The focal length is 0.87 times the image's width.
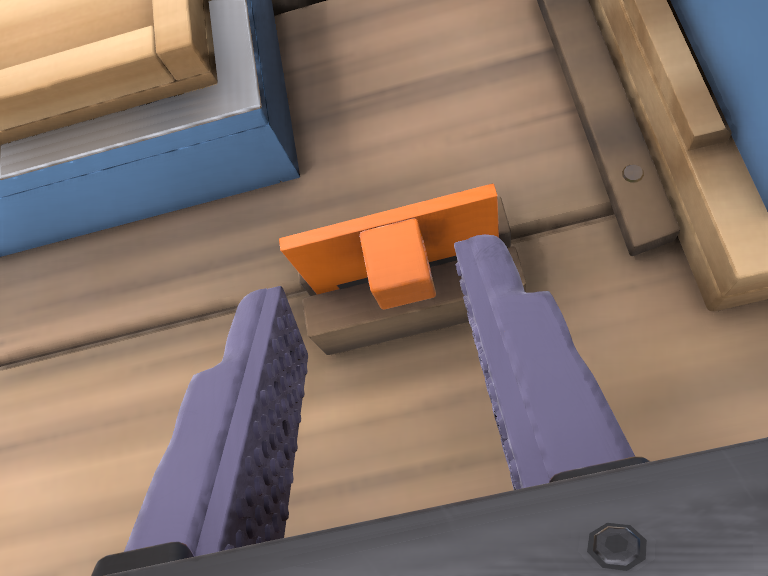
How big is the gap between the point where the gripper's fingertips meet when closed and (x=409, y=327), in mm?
69

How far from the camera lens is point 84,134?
22.4 centimetres

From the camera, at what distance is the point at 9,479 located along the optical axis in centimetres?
23.8

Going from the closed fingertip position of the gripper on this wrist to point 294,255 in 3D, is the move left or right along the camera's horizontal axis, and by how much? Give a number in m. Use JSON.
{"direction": "left", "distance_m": 0.023}

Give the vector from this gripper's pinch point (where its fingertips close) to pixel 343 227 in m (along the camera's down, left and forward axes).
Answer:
(-0.019, 0.010, 0.028)

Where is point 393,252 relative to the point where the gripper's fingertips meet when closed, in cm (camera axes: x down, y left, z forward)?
(-1.2, -0.4, 2.3)

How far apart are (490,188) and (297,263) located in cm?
5.8

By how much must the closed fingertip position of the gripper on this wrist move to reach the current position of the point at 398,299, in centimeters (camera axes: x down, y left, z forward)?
(0.0, -0.5, 2.9)

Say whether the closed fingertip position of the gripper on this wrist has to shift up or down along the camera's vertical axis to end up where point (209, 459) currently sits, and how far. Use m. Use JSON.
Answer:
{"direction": "down", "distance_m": 0.023}

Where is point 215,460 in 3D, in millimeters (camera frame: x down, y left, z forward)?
(26, 25, 100)

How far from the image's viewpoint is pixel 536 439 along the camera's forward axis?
0.286 ft

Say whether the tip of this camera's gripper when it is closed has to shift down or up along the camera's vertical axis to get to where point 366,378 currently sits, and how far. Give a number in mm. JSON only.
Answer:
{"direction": "down", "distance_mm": 28}

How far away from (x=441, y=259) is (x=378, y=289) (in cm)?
4.0

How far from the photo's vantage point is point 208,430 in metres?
0.107

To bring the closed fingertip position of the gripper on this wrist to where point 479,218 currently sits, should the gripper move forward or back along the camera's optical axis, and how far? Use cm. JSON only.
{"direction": "forward", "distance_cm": 3.4}

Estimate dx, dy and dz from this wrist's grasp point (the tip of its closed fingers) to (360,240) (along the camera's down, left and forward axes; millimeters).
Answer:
(-16, 5, 32)

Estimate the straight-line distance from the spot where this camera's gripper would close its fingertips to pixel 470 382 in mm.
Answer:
80

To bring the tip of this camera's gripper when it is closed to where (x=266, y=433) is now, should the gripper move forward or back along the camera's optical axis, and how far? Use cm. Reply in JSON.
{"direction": "back", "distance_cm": 3.8}

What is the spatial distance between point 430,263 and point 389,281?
38mm

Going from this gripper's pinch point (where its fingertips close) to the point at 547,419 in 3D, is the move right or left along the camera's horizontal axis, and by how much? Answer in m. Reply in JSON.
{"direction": "right", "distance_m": 0.023}
